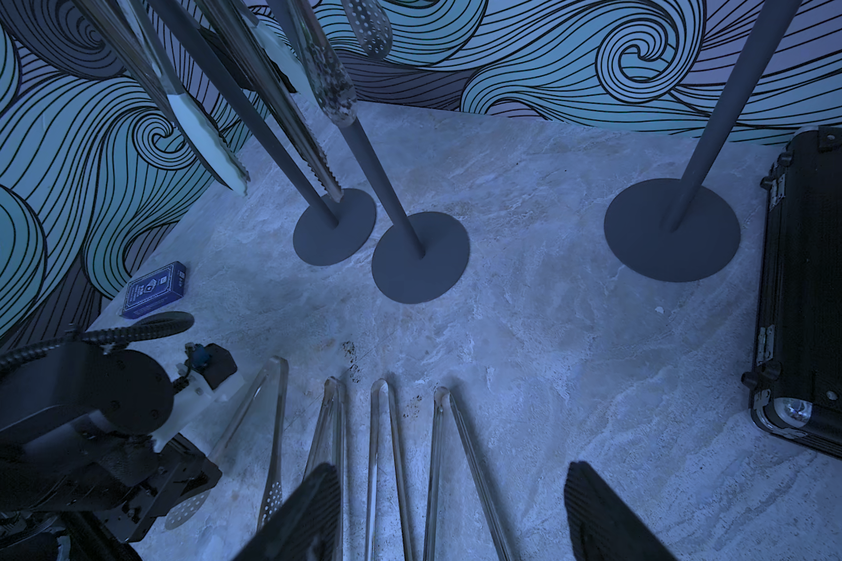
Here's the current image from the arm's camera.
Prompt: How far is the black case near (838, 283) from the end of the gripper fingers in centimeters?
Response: roughly 39.7 cm

